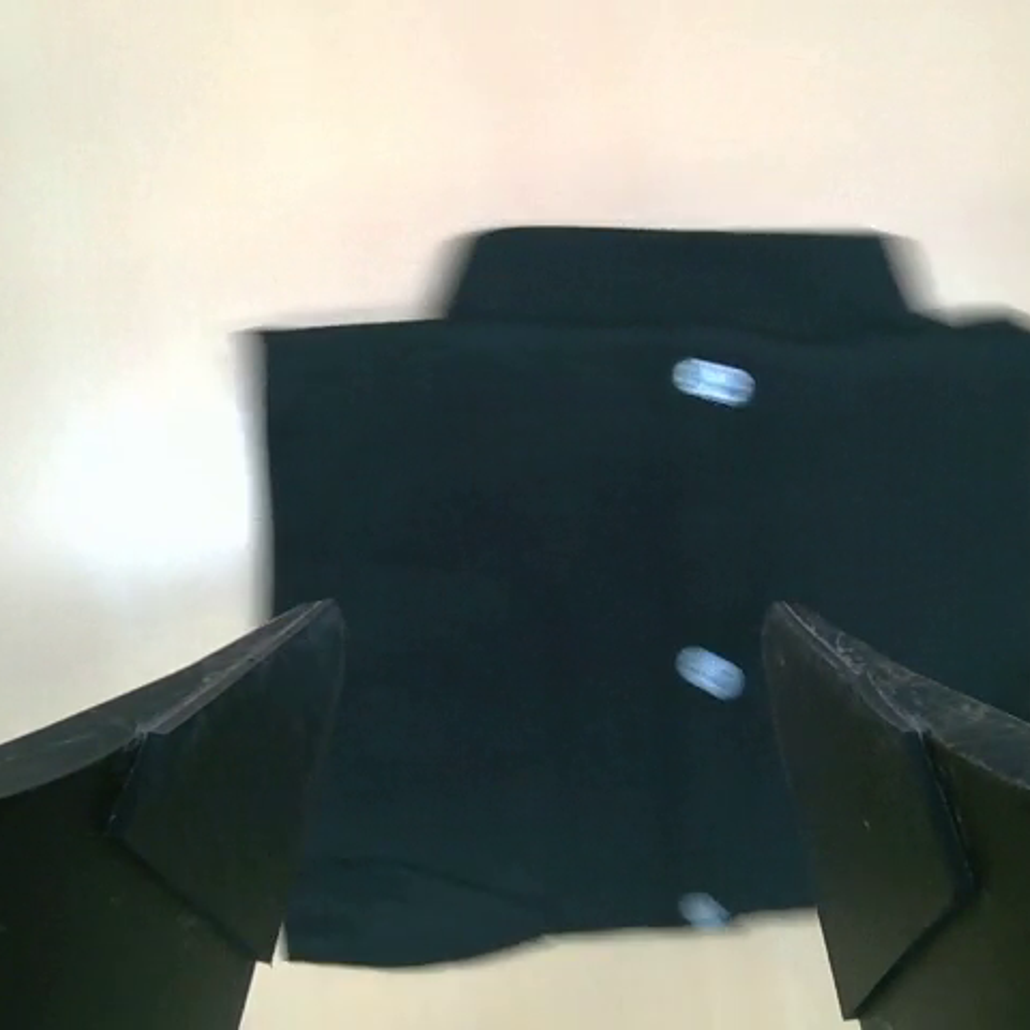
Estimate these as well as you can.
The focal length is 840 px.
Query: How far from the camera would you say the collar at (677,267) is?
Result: Approximately 29.9 centimeters.
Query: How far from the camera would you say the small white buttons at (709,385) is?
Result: Approximately 29.2 centimeters.
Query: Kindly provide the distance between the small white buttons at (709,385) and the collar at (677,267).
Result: Approximately 4.5 centimeters.
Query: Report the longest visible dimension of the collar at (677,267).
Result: Approximately 16.7 centimeters.
